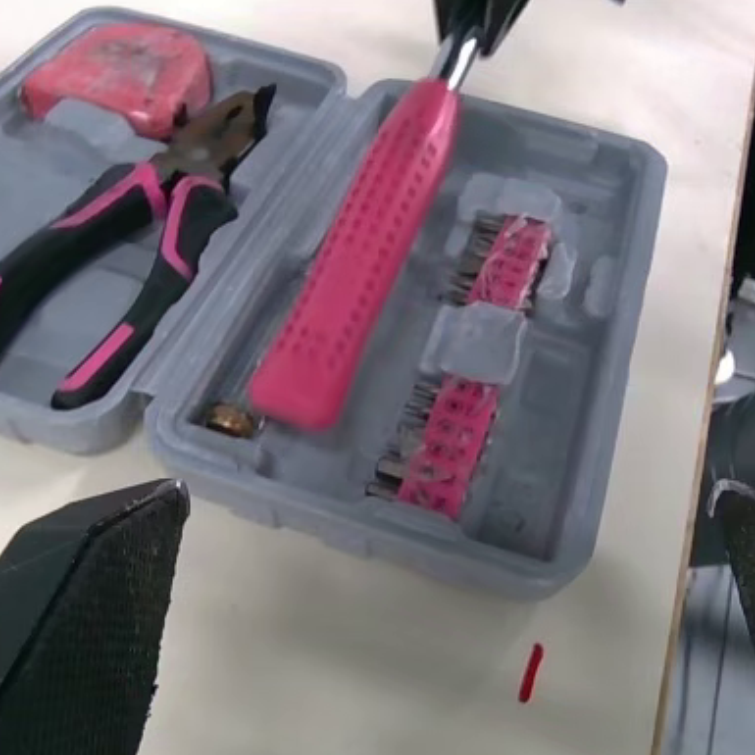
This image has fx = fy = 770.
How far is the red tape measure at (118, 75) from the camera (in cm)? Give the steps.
Actual size ≈ 6.4 cm
Edges: (44, 62), (212, 92)
Size in pixels = √((212 − 44)² + (92 − 62)²) = 171 px
Distance from the camera = focal length × actual size ÷ size in pixels = 770 × 6.4 ÷ 171 = 28.8 cm
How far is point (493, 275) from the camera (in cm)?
24.9
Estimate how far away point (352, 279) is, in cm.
19.8
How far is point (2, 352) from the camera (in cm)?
22.4
